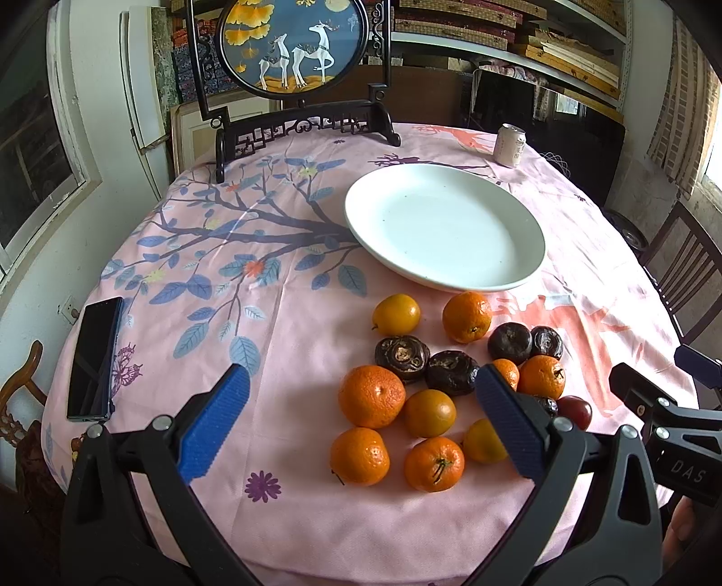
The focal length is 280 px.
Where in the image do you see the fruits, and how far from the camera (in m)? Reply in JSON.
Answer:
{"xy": [432, 383], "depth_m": 0.194}

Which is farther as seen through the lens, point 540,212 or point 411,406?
point 540,212

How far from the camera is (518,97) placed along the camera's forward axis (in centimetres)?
87.4

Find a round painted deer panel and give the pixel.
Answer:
(297,40)

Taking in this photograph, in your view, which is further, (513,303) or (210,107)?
(210,107)

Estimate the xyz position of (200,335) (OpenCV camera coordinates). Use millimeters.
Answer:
(-154, 48, 233)

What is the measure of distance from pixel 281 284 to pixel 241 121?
406mm

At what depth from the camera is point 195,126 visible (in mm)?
1060

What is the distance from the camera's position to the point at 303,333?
9.45 inches

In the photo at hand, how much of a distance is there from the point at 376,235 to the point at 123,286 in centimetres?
34.4

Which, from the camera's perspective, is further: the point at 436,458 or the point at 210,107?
the point at 210,107

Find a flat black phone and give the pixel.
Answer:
(94, 355)

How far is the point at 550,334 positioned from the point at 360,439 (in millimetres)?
197

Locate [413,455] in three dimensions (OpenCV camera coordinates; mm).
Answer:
(34, 109, 152)

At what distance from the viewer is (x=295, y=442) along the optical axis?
176 millimetres

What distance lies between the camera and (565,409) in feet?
0.51

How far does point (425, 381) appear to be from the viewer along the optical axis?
0.664 ft

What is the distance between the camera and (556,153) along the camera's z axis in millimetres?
1007

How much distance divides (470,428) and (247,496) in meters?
0.17

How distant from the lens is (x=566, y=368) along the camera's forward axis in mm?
207
